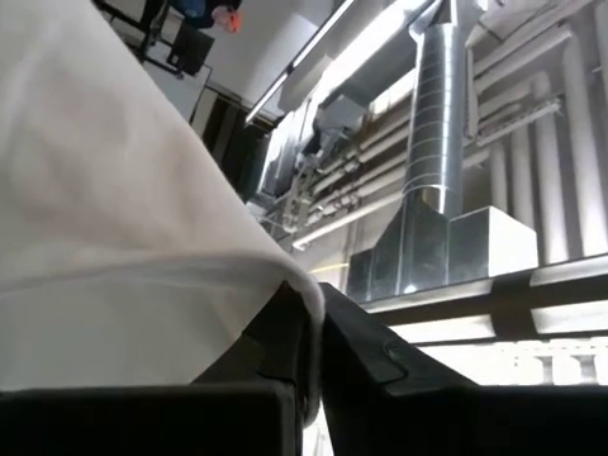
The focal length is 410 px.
The distance from the camera to the spot at column 574, row 397 is 3.7 centimetres.
Seen from the camera, the spot at column 259, row 341 lies at a depth of 7.1 centimetres.
When the spot at column 580, row 431 and the spot at column 294, row 345 are compared by distance to the camera, the closer is the spot at column 580, row 431.
The Euclidean distance from the spot at column 281, row 360 to the spot at column 580, row 431 measures 3.9 centimetres.
The spot at column 568, row 393 is at a depth of 3.7 centimetres.
The picture puts the spot at column 300, row 367 at a depth of 6.9 centimetres.
The spot at column 281, row 360 has a depth from the camera of 6.5 centimetres.
